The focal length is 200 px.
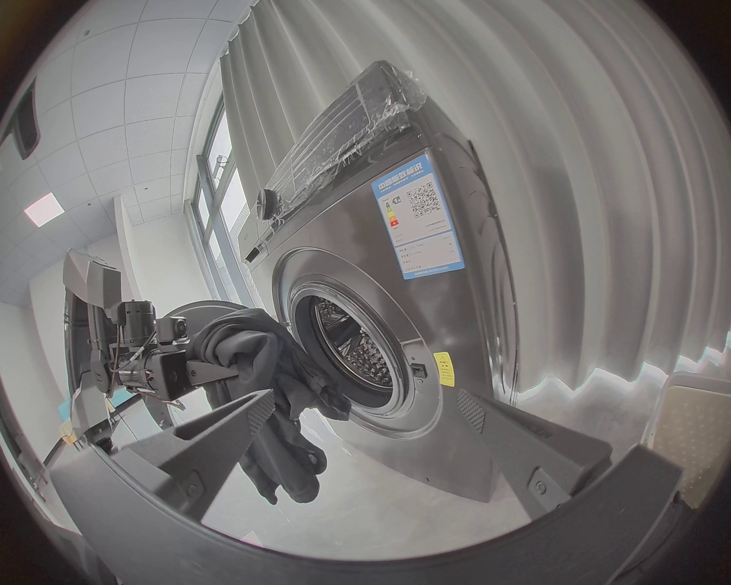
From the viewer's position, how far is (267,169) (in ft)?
3.034

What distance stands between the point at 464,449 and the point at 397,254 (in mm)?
337

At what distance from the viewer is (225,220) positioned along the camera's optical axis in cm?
218.3

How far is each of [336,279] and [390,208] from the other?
0.488 feet

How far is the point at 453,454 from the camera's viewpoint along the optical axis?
278 millimetres

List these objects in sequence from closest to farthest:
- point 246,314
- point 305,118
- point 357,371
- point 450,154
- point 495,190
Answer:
1. point 450,154
2. point 246,314
3. point 495,190
4. point 357,371
5. point 305,118

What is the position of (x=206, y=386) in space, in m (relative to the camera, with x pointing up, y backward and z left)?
(-0.113, -0.181, 0.190)

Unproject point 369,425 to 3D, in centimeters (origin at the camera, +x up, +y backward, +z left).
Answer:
(-33.6, -44.2, -1.0)

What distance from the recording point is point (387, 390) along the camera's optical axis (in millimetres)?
445

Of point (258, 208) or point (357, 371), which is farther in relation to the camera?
point (357, 371)

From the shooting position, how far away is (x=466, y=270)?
0.168 meters

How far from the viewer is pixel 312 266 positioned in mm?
327

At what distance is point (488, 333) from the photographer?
181 millimetres

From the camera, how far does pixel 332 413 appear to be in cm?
22.9

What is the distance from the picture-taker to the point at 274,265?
16.17 inches

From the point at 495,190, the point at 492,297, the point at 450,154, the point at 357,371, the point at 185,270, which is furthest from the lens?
the point at 185,270

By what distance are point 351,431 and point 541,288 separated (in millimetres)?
728

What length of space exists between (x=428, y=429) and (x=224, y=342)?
0.342 metres

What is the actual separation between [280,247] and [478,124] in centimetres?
57.6

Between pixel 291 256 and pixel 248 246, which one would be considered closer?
pixel 291 256

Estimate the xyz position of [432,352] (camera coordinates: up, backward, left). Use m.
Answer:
(-0.074, -0.229, -0.082)

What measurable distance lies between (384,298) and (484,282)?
120 mm

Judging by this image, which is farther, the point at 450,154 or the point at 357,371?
the point at 357,371
